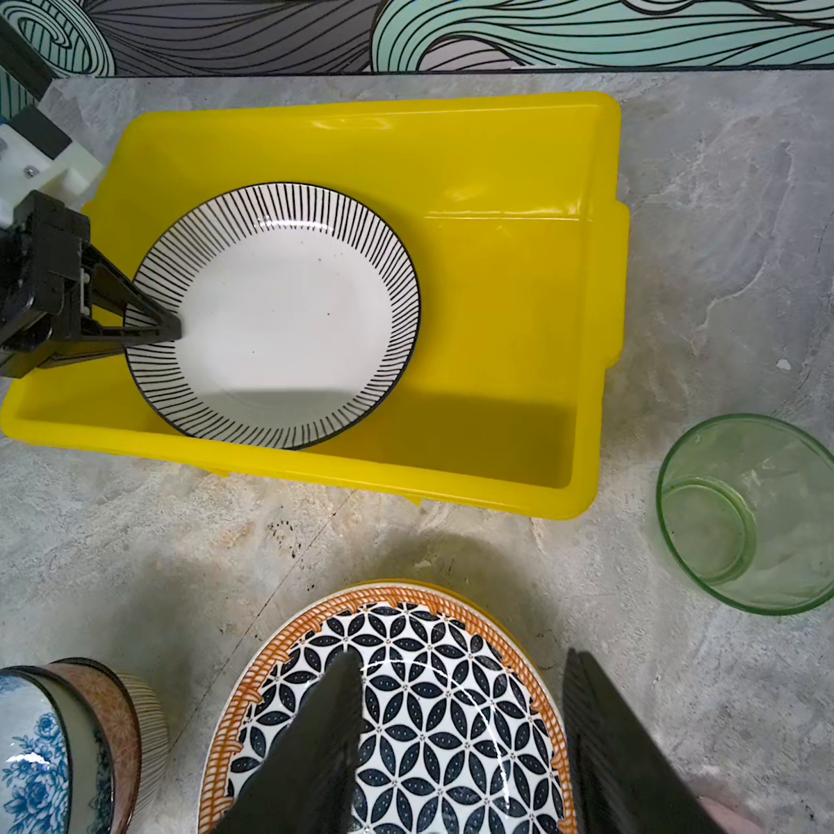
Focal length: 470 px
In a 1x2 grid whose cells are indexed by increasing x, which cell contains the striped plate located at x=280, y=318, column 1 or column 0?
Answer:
column 0
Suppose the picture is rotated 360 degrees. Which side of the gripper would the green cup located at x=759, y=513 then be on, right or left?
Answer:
right
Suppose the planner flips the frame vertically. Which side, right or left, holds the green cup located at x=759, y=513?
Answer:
right
